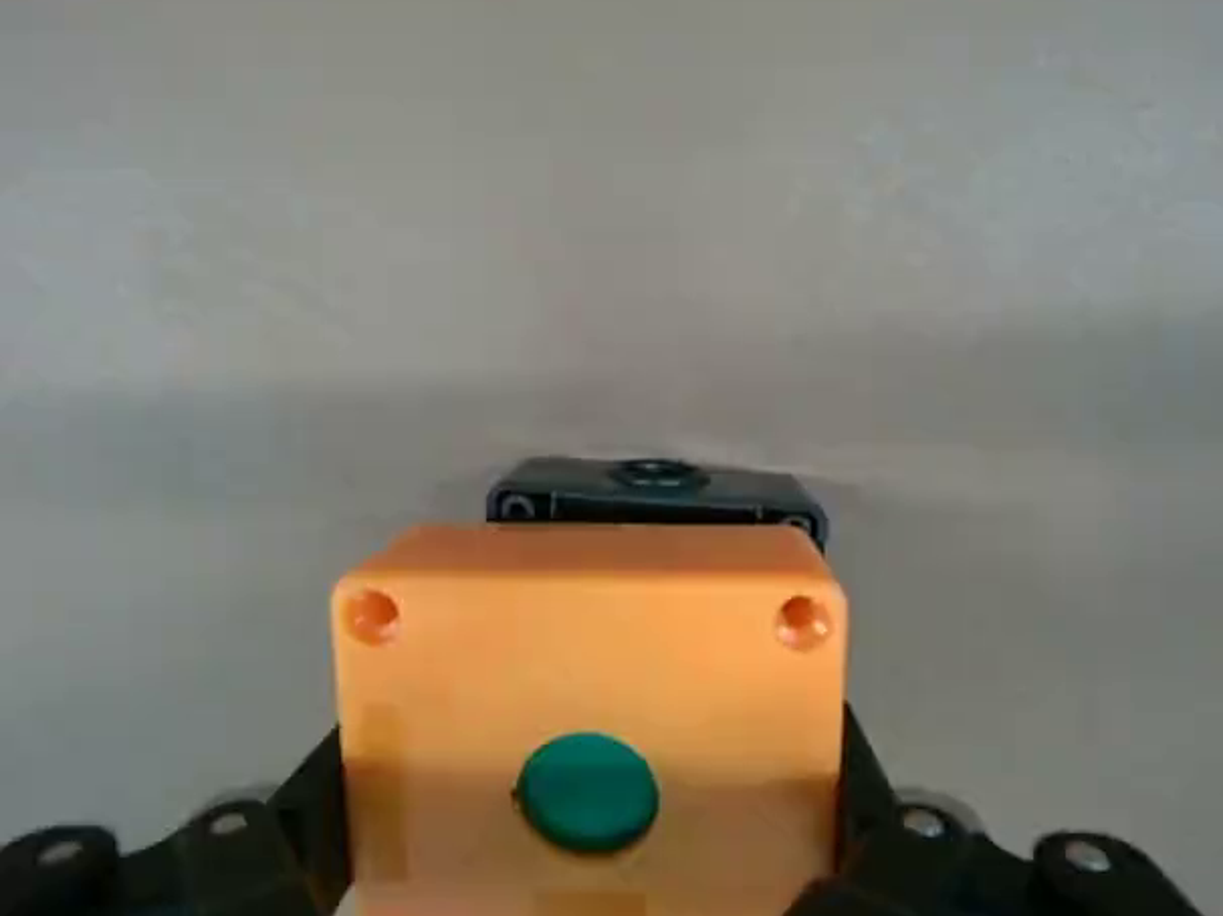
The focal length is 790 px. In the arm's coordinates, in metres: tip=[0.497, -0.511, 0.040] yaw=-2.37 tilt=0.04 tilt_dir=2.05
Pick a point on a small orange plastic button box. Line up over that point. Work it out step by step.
Small orange plastic button box: pixel (590, 729)
Spot straight below the gripper: (607, 718)
Error right in the picture ~ 0.000 m
Error up in the picture ~ 0.018 m
Picture right, in the arm's axes = (cos(yaw), sin(yaw)) = (cos(-2.37), sin(-2.37)) = (-0.717, -0.697)
Picture up, in the arm's axes = (-sin(yaw), cos(yaw)) = (0.697, -0.717)
Move = error right * picture right + error up * picture up = 0.000 * (-0.717, -0.697) + 0.018 * (0.697, -0.717) = (0.013, -0.013) m
Goal = tip + move = (0.497, -0.511) + (0.013, -0.013) = (0.510, -0.524) m
Distance to move = sqrt(0.013**2 + (-0.013)**2) = 0.018 m
Lined up to begin with (within 0.02 m)? 0.018 < 0.02, so yes
